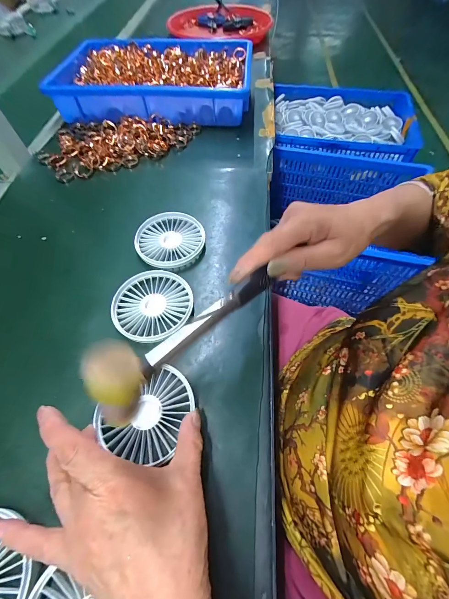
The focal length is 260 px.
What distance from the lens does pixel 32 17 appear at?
0.797 m

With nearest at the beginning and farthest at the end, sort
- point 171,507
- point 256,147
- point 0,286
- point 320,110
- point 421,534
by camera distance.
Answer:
1. point 421,534
2. point 171,507
3. point 0,286
4. point 256,147
5. point 320,110

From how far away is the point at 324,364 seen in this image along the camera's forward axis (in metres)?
0.307

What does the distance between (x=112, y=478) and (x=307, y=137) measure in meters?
1.261

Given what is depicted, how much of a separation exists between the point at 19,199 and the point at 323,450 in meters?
0.512

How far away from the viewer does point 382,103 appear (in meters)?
1.249

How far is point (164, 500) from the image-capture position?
0.535ft

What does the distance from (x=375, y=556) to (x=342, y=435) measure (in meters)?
0.072

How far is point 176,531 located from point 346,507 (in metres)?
0.119

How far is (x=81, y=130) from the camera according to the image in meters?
0.471

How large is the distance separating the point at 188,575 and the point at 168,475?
5.1 cm

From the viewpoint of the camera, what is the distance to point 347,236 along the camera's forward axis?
0.691 feet

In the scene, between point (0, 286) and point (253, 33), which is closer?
point (0, 286)

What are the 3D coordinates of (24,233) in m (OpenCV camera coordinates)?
(-0.274, -0.090, 0.357)

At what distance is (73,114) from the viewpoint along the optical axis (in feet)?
1.536

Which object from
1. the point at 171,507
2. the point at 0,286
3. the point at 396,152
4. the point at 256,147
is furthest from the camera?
the point at 396,152

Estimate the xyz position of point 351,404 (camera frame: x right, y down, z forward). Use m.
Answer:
(0.109, 0.090, 0.222)

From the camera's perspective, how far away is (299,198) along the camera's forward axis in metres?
1.217

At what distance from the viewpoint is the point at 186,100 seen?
43.7 centimetres

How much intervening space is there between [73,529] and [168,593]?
0.222 ft

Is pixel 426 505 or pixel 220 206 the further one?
pixel 220 206

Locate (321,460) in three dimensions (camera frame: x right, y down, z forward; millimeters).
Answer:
(94, 156, 252)

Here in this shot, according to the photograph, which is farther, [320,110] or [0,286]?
[320,110]
